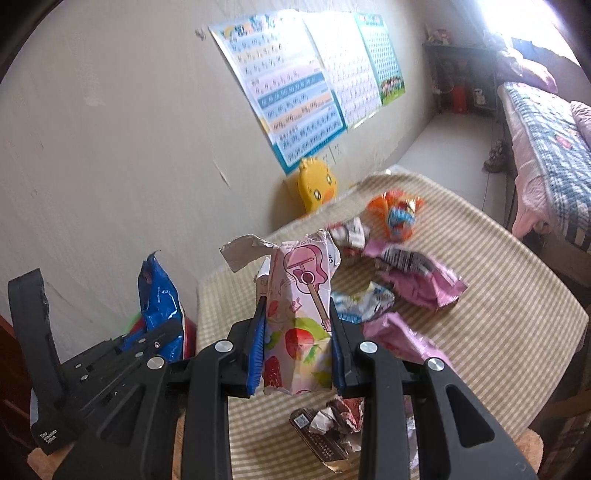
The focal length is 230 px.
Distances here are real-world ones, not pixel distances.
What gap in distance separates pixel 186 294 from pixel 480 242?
753mm

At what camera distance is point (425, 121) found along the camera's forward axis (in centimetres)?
145.0

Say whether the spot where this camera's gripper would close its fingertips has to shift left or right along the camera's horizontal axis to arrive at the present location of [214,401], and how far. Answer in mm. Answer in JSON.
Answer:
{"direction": "left", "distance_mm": 24}

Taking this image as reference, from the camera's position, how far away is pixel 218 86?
48.4 cm

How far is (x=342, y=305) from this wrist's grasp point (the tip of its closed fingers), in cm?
15.5

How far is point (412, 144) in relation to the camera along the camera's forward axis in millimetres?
1339

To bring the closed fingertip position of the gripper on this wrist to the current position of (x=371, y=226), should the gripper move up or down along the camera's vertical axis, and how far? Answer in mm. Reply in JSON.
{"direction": "up", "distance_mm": 77}

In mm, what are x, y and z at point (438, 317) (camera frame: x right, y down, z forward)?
(180, 87, 238)

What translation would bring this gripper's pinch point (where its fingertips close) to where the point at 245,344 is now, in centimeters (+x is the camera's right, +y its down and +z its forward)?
(-2.0, 0.0, -5.0)

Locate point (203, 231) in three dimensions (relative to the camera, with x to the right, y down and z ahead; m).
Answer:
(-0.269, -0.052, 0.624)

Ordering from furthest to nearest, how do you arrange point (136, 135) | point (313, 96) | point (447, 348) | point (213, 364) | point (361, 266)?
point (313, 96) > point (136, 135) > point (361, 266) > point (447, 348) > point (213, 364)

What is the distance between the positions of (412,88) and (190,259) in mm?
1758

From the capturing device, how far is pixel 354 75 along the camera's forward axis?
793mm

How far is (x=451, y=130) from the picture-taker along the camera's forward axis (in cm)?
131.4

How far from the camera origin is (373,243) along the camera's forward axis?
31.3cm

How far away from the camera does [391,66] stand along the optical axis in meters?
0.945

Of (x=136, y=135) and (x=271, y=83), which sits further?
(x=271, y=83)

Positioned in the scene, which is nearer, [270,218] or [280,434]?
[280,434]

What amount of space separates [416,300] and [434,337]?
2.18 inches

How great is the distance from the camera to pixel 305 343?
8.5 cm

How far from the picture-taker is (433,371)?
0.058 meters

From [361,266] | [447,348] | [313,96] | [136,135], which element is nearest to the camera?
[447,348]

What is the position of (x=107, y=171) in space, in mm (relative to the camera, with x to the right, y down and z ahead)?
(-450, -186, 378)

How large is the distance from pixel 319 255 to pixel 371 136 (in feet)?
3.712

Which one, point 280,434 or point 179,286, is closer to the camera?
point 280,434

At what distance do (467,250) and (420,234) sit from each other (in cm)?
8.5

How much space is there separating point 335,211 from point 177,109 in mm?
474
